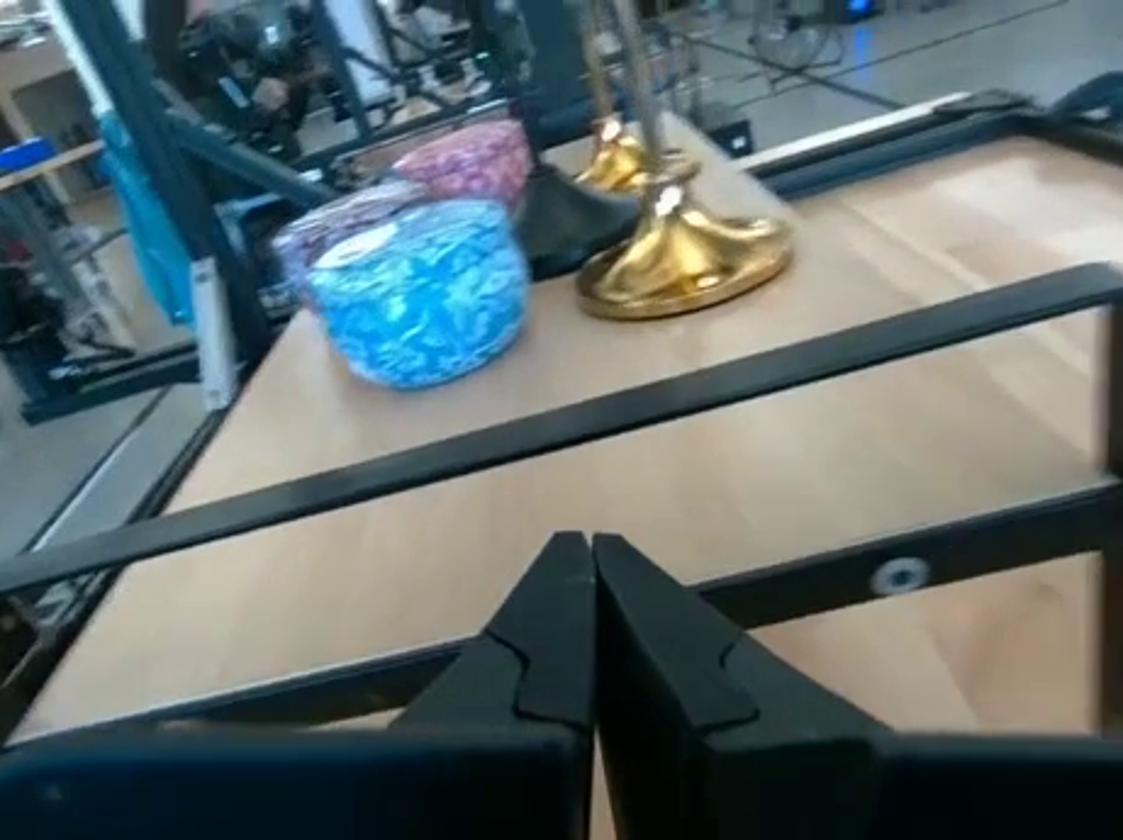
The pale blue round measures 5.9 centimeters across.
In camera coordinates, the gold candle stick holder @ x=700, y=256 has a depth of 23.0 centimeters.
